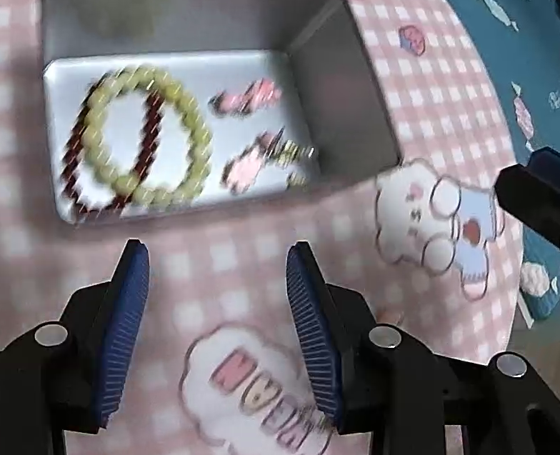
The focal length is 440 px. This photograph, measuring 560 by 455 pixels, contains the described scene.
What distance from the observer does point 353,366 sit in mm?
79

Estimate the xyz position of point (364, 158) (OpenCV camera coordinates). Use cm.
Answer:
(4.1, -3.2, 20.7)

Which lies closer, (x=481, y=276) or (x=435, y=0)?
(x=481, y=276)

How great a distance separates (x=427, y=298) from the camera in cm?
27.0

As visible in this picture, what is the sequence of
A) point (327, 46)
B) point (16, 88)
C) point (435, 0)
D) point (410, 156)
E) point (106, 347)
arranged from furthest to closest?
1. point (435, 0)
2. point (410, 156)
3. point (327, 46)
4. point (16, 88)
5. point (106, 347)

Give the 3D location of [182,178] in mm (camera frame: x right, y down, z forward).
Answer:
(-47, -23, 207)

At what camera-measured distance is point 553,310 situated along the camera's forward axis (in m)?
0.77

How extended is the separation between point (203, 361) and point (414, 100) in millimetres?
222

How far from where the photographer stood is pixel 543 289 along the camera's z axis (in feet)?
2.49

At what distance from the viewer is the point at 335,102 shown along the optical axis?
21.9cm

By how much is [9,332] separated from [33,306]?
1.7 centimetres

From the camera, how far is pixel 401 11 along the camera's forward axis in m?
0.31

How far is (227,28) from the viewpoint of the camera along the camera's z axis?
20.2 centimetres

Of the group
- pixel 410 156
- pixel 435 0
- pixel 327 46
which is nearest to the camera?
pixel 327 46

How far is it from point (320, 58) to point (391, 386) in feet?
0.62

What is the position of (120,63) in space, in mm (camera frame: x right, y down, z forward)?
(-81, -82, 201)

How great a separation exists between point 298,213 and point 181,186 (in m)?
0.07

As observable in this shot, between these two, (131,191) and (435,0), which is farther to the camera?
(435,0)

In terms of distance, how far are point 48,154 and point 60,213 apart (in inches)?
1.20

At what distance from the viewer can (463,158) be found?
1.013ft

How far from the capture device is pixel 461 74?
1.078 feet

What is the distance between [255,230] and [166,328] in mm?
67

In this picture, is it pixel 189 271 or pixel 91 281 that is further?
pixel 189 271
